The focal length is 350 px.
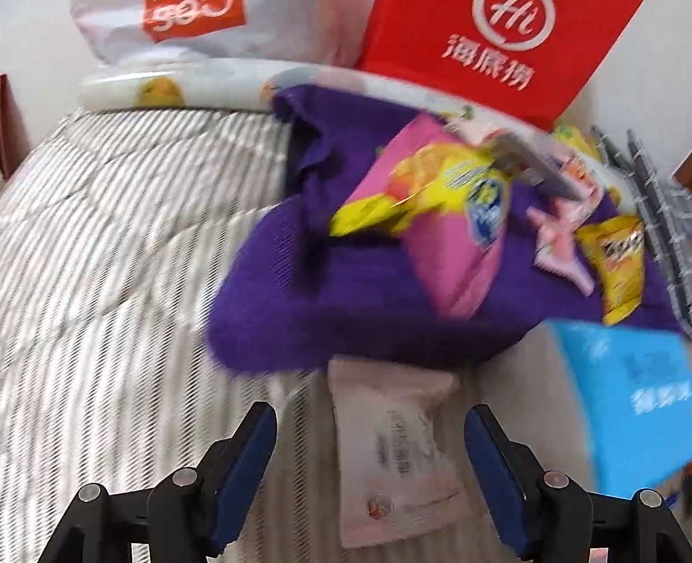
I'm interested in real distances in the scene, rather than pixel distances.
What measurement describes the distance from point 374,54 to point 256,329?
0.957 ft

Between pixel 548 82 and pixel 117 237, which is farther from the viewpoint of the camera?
pixel 548 82

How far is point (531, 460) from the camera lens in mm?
73

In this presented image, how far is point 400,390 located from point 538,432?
0.213ft

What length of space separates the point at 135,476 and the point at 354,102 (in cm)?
27.5

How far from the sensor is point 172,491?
0.063m

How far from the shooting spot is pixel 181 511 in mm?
58

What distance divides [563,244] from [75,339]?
295 mm

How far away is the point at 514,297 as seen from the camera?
0.202m

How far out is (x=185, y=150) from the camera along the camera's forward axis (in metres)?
0.222

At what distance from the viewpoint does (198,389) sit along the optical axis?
131 millimetres

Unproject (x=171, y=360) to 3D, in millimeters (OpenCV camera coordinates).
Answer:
(-77, 32, 136)

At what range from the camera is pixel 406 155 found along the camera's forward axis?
0.566 feet

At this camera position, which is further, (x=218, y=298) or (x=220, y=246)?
(x=220, y=246)

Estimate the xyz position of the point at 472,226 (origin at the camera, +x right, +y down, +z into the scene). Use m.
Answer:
(0.055, -0.025, 0.144)

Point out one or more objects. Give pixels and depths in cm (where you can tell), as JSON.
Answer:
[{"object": "small pink packet", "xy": [562, 245], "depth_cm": 20.5}, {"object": "purple towel", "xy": [342, 296]}, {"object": "pale pink snack packet", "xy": [398, 455], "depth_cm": 13.3}, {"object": "large pink-and-yellow chip bag", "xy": [444, 206], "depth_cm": 14.2}, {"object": "blue tissue pack", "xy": [641, 399], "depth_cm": 10.6}, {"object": "bed", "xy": [53, 274]}]

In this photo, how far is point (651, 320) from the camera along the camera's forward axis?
0.719 feet
